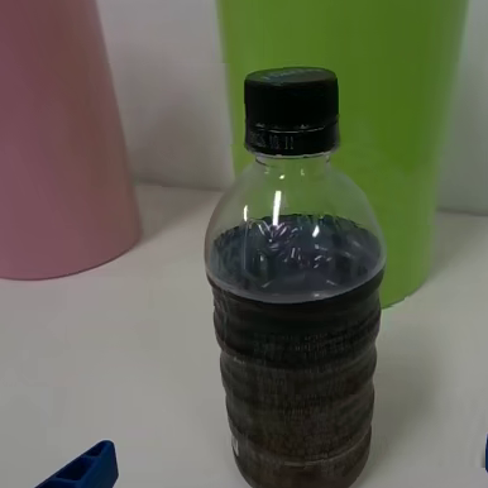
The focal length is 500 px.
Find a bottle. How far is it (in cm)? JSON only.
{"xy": [296, 268], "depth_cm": 16.6}
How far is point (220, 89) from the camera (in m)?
0.506
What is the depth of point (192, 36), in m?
0.484
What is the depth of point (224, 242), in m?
0.173
